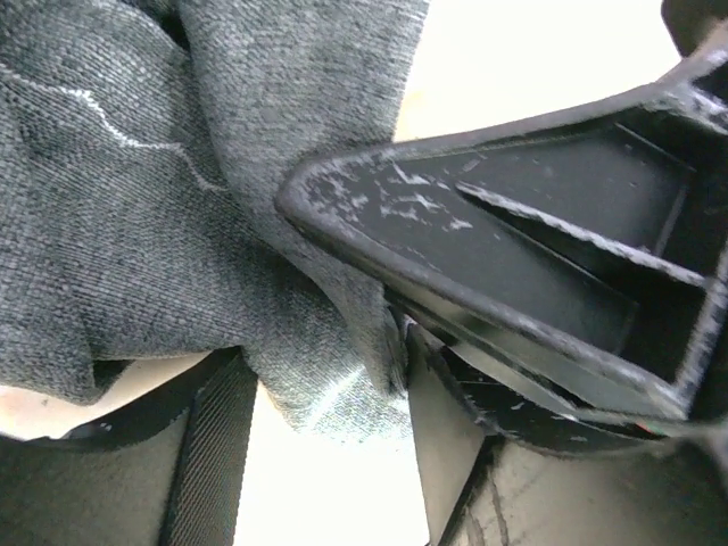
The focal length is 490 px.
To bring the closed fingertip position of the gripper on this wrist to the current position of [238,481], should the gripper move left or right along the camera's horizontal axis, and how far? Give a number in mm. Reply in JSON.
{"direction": "left", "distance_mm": 21}

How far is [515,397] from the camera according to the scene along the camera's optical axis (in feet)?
0.30

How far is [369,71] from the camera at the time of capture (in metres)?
0.10

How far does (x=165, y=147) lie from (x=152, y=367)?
0.184 feet

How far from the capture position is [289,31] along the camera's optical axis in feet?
0.33

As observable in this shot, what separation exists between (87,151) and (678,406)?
4.70 inches

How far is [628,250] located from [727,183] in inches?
1.08

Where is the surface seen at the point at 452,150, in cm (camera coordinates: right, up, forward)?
(1.8, 2.6, 10.4)

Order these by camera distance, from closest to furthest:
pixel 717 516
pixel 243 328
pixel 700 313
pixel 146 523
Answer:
pixel 717 516 → pixel 146 523 → pixel 700 313 → pixel 243 328

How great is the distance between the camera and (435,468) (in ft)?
0.36

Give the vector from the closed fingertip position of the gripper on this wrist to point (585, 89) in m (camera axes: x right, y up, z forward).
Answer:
(0.129, 0.119, 0.123)

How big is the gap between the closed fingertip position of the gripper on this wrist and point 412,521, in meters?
0.17

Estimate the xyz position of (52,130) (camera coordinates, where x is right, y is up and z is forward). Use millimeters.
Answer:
(-60, 28, 91)

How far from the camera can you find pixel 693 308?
92mm

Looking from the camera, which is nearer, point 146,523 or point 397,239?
point 146,523

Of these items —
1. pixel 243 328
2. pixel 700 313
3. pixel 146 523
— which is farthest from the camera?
pixel 243 328

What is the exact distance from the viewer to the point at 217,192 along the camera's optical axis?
0.388 ft

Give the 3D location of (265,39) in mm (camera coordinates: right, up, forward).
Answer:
(-20, 48, 99)

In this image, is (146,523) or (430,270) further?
(430,270)

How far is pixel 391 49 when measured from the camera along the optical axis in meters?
0.10

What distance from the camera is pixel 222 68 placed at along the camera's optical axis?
0.330ft

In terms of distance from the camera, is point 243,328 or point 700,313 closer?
point 700,313

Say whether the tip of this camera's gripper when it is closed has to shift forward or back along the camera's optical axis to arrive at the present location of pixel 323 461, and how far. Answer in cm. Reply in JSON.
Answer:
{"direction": "forward", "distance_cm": 4.9}

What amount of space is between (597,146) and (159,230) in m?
0.10

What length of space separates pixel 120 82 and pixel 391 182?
0.06m

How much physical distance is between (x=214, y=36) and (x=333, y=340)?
0.08 m

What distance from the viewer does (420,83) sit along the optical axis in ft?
0.57
